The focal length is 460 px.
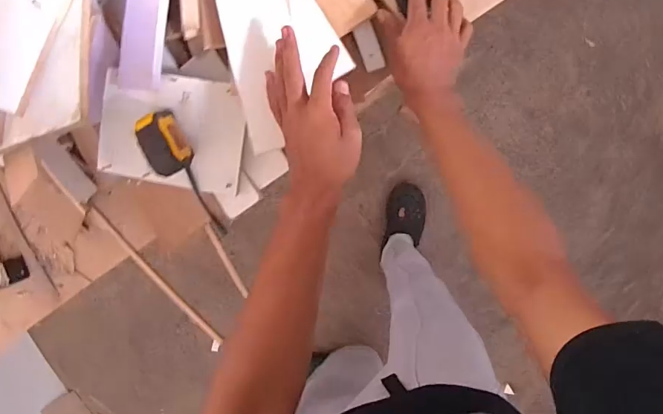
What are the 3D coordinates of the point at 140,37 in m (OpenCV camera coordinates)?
(-0.246, -0.209, 0.517)

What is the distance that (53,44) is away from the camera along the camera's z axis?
0.453 metres

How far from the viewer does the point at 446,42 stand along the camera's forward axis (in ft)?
1.697

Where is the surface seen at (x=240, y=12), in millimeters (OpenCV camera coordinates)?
(-112, -233, 510)

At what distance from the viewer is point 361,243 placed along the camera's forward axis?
4.512ft

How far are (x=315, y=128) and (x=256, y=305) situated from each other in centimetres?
18.4

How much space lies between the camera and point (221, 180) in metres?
0.592

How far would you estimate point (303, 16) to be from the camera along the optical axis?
535mm

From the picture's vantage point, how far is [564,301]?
0.358 meters

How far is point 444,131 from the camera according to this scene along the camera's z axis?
516 millimetres

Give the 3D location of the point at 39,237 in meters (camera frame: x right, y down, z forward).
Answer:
(-0.510, 0.074, 0.684)

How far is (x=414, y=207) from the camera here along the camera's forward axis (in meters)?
1.302

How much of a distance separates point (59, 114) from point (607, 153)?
4.870ft

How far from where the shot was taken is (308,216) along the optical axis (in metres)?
0.458
